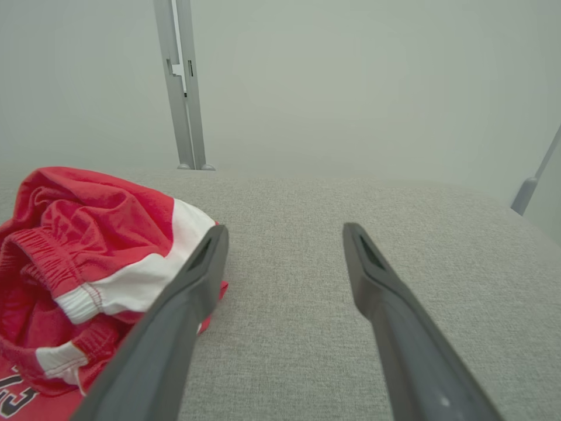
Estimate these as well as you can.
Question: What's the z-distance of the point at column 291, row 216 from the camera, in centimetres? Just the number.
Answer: 34.5

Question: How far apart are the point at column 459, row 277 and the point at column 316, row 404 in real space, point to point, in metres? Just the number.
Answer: 0.187

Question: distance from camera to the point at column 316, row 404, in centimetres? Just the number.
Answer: 17.8

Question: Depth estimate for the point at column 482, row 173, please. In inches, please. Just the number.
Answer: 33.0

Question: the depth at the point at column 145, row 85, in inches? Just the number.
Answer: 27.8

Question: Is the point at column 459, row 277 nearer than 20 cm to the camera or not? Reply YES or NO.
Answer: NO

